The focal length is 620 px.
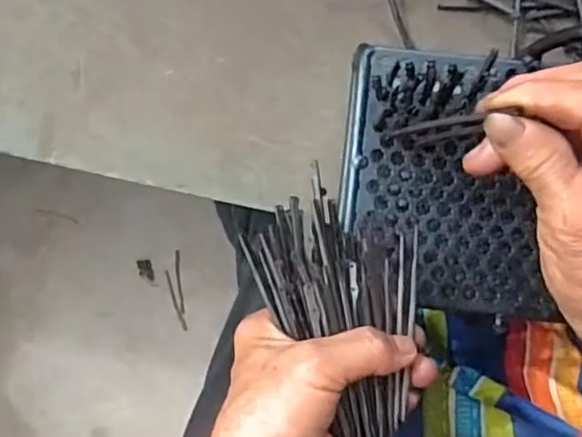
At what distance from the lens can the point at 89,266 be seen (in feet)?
3.219

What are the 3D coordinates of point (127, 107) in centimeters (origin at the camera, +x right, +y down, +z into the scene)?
(-11.5, -7.7, 43.3)

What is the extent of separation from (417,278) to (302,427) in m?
0.120

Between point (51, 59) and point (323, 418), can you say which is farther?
point (51, 59)

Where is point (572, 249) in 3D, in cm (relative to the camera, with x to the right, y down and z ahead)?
(11.2, 1.3, 25.1)

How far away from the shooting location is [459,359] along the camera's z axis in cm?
49.6

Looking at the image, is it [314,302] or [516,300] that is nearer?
[314,302]

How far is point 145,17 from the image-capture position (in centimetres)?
43.4

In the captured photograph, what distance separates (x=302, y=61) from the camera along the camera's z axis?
0.431 metres

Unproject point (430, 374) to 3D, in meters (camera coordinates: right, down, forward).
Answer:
(0.068, 0.076, 0.300)

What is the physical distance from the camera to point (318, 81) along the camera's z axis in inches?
16.99

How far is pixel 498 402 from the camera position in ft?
1.341

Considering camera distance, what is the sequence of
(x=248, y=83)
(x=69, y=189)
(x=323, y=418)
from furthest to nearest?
(x=69, y=189) → (x=248, y=83) → (x=323, y=418)

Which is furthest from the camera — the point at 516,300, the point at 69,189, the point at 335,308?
the point at 69,189

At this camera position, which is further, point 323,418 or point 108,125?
point 108,125

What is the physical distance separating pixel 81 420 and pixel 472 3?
2.913 feet

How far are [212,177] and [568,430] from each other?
0.927ft

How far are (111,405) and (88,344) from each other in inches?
4.24

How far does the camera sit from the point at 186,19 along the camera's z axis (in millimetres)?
434

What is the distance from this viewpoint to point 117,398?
3.260ft

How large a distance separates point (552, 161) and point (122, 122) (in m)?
0.289

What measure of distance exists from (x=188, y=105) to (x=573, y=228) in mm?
272

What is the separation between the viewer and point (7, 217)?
970 millimetres
